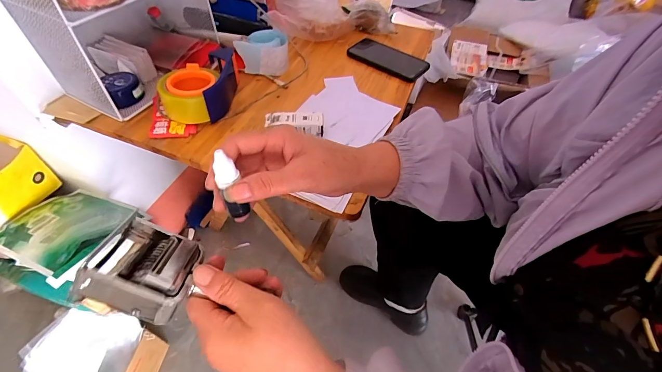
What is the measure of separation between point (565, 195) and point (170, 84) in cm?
52.2

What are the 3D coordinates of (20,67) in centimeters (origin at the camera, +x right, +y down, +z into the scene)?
(-49.5, -18.9, 50.6)

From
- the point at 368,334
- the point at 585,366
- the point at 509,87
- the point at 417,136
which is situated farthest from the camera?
the point at 509,87

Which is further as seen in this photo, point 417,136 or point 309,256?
point 309,256

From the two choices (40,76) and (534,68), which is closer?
(40,76)

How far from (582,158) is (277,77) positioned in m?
0.513

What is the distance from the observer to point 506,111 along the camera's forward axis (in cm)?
33.5

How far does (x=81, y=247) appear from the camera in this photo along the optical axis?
0.571 m

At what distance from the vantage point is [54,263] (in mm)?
540

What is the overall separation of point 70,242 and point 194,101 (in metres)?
0.351

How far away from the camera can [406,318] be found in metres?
0.788

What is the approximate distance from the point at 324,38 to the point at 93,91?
43.6 centimetres

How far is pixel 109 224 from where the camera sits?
0.620 m

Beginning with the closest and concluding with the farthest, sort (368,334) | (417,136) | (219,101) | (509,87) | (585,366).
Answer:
(585,366) < (417,136) < (219,101) < (368,334) < (509,87)

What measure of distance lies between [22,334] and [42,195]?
402mm

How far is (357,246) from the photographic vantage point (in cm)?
96.3

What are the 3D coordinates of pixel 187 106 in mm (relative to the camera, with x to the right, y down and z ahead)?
(-220, -122, 485)

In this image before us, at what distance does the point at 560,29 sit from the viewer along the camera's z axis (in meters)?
1.140

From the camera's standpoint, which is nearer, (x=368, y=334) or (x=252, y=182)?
(x=252, y=182)

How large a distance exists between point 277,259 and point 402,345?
0.406 metres

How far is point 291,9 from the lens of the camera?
2.172 ft

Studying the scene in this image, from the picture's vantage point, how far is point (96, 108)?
1.760 feet

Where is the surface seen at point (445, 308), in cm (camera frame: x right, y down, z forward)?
(31.3, 33.6, 87.2)
